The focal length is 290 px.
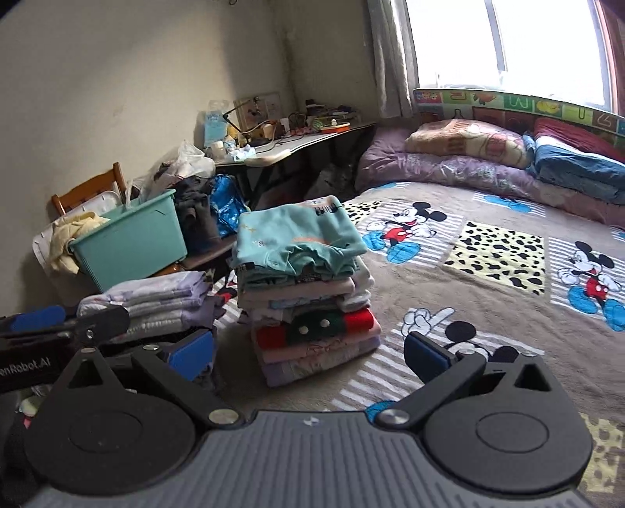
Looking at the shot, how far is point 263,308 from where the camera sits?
437 millimetres

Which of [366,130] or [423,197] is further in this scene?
[366,130]

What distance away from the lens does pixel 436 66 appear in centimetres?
125.6

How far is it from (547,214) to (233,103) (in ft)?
5.781

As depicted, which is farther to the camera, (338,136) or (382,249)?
(338,136)

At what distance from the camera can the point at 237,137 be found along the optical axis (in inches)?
59.49

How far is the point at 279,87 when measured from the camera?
179.7 cm

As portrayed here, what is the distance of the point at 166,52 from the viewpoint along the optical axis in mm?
1176

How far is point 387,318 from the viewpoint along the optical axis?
1.818 ft

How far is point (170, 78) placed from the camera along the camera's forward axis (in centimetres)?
125.5

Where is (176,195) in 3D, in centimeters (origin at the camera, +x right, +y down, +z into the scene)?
(-56.1, -28.6, 111.4)

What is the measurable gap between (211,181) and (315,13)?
1411 mm

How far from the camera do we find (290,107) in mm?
1913

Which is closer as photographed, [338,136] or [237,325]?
[237,325]

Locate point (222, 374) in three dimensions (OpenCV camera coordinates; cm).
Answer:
(-16.2, 20.6, 49.6)

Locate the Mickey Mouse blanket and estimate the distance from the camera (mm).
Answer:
(488,274), 593 mm

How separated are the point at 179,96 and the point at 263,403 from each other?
1.617 meters

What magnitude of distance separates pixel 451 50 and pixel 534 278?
1.390m
